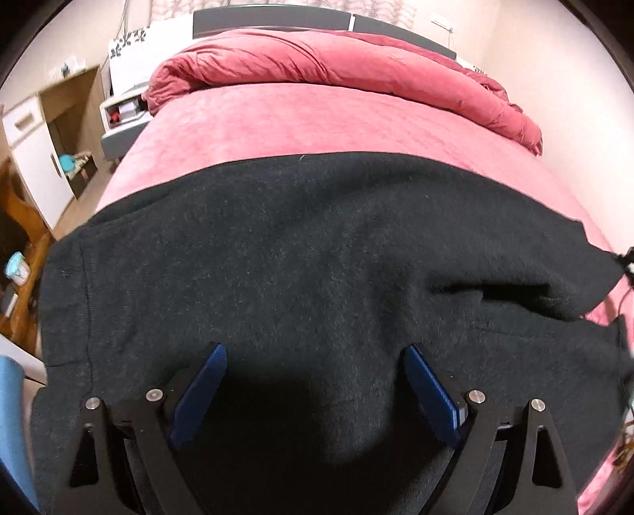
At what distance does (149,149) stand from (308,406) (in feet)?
1.18

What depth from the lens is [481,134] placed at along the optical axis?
51.4 cm

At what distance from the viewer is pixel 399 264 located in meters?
0.13

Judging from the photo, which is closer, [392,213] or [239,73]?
[392,213]

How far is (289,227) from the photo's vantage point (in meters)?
0.14

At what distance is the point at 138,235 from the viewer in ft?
0.43

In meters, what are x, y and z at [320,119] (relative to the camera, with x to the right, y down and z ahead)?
(0.010, -0.236, 0.316)

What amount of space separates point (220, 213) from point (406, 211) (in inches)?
4.83

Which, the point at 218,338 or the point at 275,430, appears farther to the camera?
the point at 218,338

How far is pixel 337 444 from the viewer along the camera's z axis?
0.288 feet

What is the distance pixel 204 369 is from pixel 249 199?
0.343 feet

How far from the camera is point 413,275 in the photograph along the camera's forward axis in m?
0.13

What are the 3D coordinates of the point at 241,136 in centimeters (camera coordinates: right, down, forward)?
(-9.3, -17.6, 26.4)

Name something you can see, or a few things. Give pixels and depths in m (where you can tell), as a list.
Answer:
- white cupboard [35, 158]
- pink bed sheet [309, 123]: 0.303 m
- bunched pink duvet [337, 63]
- bedside table [122, 118]
- dark headboard [269, 20]

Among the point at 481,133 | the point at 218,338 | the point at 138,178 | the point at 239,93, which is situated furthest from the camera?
the point at 481,133

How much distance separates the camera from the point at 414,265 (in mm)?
129

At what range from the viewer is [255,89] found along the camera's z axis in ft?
1.36

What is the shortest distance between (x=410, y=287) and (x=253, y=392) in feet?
0.32
